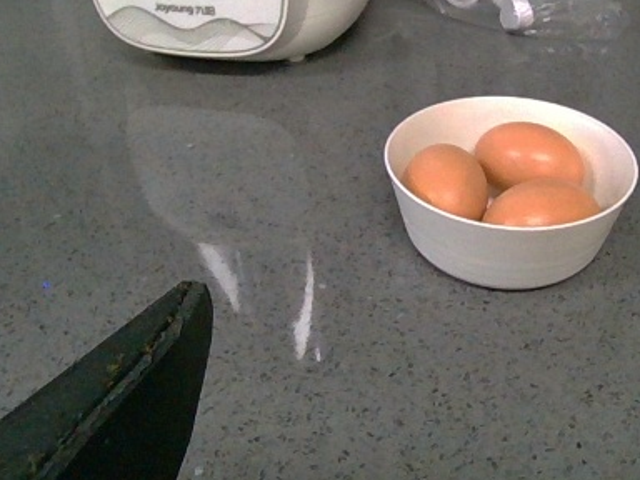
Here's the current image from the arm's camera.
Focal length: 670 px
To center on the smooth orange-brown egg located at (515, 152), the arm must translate right.
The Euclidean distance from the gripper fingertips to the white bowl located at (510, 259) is 7.2 inches.
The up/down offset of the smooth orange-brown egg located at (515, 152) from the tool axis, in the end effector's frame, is 3.8 inches down.
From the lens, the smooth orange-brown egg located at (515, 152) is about 13.1 inches away.
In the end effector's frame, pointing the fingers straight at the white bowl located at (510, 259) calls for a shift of 1.2 inches right and 4.3 inches down.
